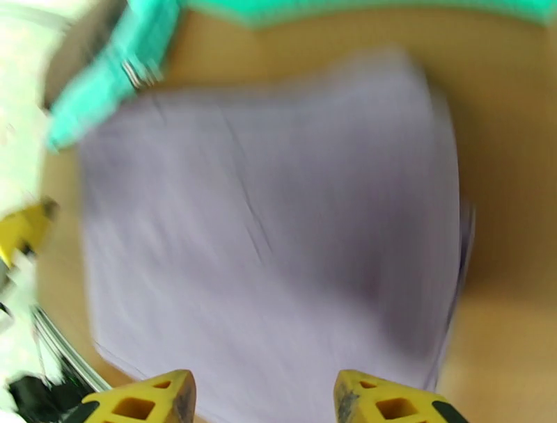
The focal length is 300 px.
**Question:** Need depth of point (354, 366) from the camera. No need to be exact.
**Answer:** Roughly 168 millimetres from the viewpoint.

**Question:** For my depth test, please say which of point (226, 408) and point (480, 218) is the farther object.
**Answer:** The more distant is point (226, 408).

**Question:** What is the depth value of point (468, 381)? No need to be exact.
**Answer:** It's roughly 132 millimetres from the lens.

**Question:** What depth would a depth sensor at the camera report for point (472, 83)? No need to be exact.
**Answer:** 131 millimetres, roughly.

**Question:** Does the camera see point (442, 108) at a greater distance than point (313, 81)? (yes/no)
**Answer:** No

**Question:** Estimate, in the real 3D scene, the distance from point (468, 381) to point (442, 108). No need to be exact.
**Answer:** Just about 171 millimetres.

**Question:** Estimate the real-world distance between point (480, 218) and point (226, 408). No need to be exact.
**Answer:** Just about 239 millimetres.

